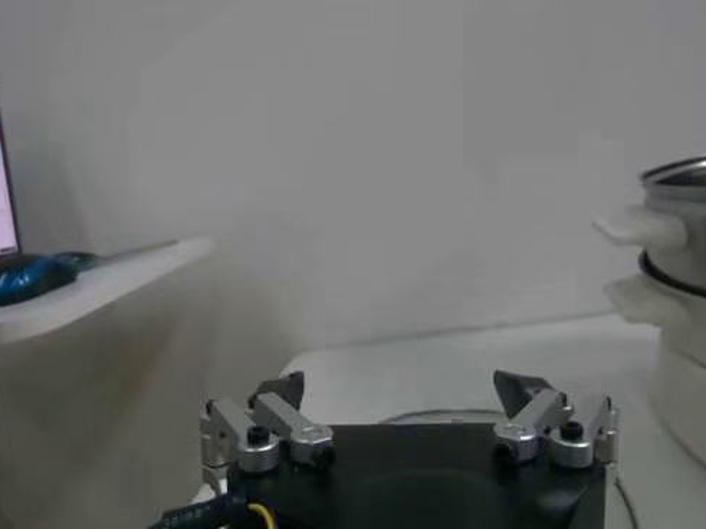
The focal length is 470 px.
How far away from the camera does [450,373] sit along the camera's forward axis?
584mm

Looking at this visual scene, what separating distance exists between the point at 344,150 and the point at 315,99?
0.08 meters

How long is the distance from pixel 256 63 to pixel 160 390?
56.1 cm

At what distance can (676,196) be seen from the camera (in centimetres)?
31.3

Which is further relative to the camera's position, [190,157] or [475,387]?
[190,157]

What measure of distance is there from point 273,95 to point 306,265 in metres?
0.25

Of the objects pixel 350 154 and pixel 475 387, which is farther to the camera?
pixel 350 154

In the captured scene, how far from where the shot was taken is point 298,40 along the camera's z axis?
65.9cm

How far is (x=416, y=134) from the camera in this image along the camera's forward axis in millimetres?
659

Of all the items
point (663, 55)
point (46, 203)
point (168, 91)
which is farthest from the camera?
point (46, 203)

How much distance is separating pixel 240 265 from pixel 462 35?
46.1 cm

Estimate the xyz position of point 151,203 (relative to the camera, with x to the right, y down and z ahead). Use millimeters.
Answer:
(-314, -95, 754)

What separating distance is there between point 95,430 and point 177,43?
68.2 centimetres

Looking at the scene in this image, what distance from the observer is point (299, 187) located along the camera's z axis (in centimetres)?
70.6

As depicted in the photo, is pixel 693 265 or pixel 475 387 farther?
pixel 475 387

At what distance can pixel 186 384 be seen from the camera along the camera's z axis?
32.25 inches

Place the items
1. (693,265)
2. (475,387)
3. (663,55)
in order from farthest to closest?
(663,55) > (475,387) > (693,265)

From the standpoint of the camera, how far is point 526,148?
637 millimetres

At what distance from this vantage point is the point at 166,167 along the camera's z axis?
73.6 centimetres

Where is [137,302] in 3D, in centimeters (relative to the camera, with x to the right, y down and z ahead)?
(-35.7, 6.3, 79.8)

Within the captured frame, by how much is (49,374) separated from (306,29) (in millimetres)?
739

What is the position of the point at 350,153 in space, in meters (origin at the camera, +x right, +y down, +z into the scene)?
(-0.003, -0.160, 0.681)

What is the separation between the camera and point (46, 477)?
92.3 centimetres
